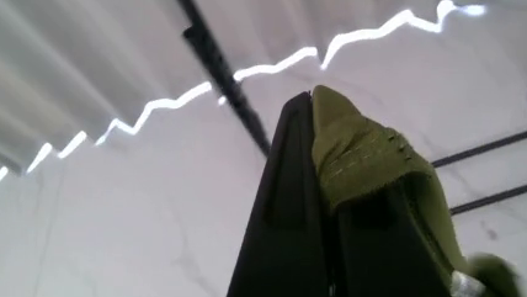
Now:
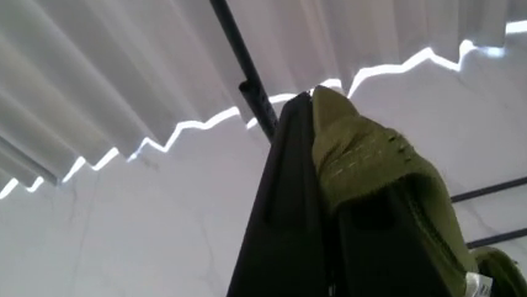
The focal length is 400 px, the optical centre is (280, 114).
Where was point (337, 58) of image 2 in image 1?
[311, 26]
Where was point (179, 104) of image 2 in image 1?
[147, 83]
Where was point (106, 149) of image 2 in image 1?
[73, 134]
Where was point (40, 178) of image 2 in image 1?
[3, 168]
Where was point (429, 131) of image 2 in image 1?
[409, 96]
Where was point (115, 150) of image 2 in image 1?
[82, 135]
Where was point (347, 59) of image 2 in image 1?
[322, 27]
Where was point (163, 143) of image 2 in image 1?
[132, 125]
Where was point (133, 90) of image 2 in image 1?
[94, 69]
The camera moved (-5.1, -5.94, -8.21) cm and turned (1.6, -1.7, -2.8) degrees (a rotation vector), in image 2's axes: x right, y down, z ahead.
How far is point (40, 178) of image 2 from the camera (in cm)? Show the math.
Match in image 1: (3, 168)
Lens distortion: too large to triangulate
Estimated depth ≈ 173.8 cm
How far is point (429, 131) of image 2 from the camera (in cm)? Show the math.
Match in image 1: (409, 96)
Lens distortion: small
With the camera's turn undone = (409, 96) rotated by (-1.6, 1.7, 2.8) degrees = (423, 114)
Shift in y = 114 - 131 = -17 px
Pixels from centre = 114 - 114 = 0 px
Depth = (focal length · move down - pixels from centre · move ahead) / shift = (400 · (-5.94) - 0 · (-8.21)) / (-17) = (-2376 - 0) / (-17) = -2376 / (-17) = 139.8 cm
